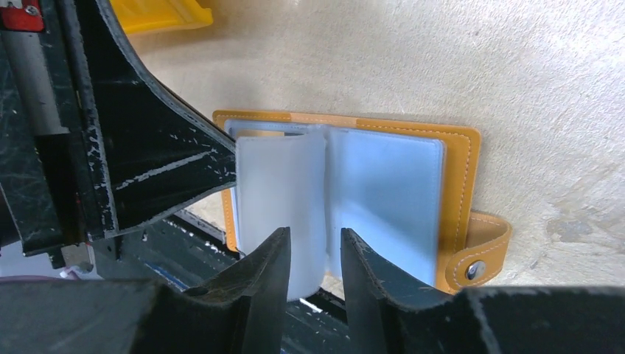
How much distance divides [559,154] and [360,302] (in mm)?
114

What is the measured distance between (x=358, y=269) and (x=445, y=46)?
0.350 ft

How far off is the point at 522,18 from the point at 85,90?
160mm

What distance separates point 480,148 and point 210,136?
0.412 ft

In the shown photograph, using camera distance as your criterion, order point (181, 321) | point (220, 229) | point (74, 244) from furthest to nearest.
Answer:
point (220, 229), point (74, 244), point (181, 321)

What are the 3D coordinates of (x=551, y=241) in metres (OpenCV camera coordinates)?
(0.107, 0.027, 0.145)

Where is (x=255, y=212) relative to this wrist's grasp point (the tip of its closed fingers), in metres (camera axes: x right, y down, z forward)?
(-0.029, -0.011, 0.011)

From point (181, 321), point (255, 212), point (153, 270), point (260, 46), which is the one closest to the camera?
point (181, 321)

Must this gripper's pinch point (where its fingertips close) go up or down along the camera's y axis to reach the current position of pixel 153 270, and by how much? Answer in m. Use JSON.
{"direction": "down", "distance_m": 0.059}

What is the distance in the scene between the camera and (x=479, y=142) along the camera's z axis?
0.463ft

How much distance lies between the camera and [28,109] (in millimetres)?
90

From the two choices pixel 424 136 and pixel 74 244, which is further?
pixel 424 136

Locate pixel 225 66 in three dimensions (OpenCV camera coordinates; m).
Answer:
(-0.058, -0.072, 0.199)

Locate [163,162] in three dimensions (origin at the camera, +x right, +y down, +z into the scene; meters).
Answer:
(-0.068, -0.008, 0.139)

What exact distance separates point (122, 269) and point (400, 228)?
0.992ft

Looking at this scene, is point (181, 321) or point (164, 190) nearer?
point (181, 321)

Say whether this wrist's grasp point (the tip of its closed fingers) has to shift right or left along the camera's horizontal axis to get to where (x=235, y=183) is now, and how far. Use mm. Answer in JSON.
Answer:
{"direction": "left", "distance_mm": 43}

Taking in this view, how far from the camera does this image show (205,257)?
265 millimetres

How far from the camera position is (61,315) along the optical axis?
3.1 cm

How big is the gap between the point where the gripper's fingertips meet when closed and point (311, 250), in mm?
33

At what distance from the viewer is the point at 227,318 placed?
0.149 feet

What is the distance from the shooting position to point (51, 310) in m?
0.032

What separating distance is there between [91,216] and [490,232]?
169 mm

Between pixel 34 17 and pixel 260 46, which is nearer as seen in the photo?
pixel 34 17

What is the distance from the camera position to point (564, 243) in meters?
0.142

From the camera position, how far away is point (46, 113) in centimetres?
9.3

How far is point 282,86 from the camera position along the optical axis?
185 millimetres
